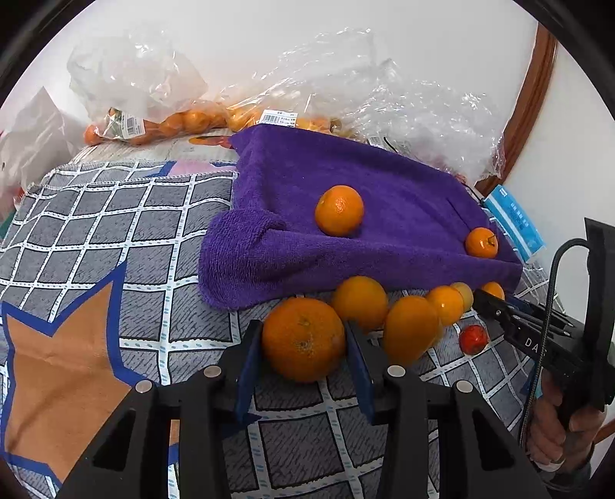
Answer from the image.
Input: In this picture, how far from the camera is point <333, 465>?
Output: Estimated at 0.081 m.
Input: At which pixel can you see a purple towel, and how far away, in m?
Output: <384, 199>, 0.255 m
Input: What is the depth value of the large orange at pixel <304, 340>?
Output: Estimated at 0.098 m.
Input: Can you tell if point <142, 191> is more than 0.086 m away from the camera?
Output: yep
